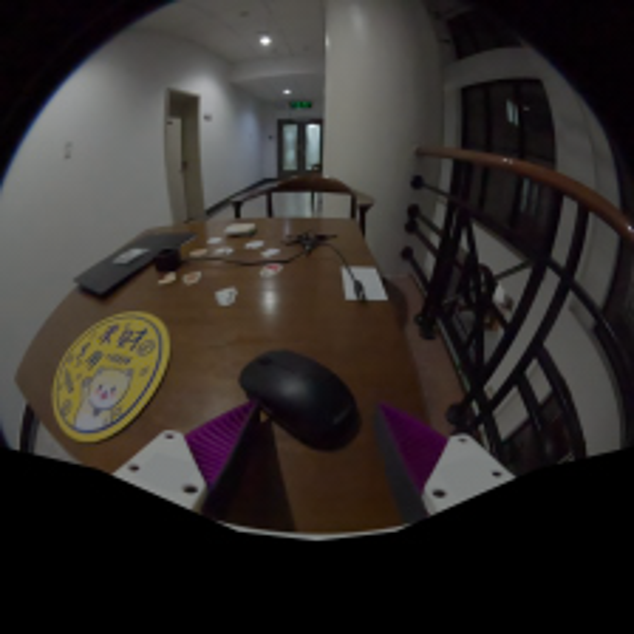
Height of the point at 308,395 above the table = 42 mm.
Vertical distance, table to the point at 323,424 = 30 mm.
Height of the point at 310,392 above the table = 42 mm.
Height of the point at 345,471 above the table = 0 mm.
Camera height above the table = 187 mm.
